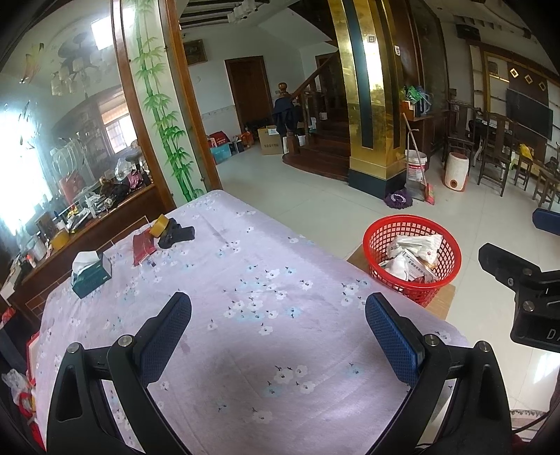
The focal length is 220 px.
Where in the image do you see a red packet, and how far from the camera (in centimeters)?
(142, 247), 54.4 centimeters

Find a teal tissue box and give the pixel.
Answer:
(90, 274)

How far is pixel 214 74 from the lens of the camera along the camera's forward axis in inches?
135.73

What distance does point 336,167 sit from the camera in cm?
244.0

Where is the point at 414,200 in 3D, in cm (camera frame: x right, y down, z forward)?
(133.1, -32.4, 180.3)

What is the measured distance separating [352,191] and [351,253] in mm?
907

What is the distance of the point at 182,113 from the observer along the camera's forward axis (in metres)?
0.866

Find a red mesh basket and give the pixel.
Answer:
[411,260]

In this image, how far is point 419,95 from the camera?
4.739 feet

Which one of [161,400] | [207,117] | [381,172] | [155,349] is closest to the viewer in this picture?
[155,349]

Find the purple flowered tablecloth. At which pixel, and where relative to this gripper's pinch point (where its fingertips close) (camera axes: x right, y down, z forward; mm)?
(245, 298), offset (-59, 81, 239)

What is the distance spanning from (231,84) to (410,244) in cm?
481.5

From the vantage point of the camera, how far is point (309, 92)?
2.719 m

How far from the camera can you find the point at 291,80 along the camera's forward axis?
4448mm

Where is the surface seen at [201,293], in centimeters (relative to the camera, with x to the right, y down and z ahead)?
(-15.2, 12.0, 39.6)

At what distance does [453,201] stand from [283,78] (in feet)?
15.414

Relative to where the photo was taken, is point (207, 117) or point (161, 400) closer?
point (161, 400)

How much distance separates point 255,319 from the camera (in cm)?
33.3

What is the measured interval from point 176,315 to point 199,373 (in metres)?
0.254

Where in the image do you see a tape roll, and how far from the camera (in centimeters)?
[159, 225], 58.8 centimeters

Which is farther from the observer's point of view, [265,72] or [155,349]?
[265,72]

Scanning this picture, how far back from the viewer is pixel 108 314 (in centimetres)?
37.2
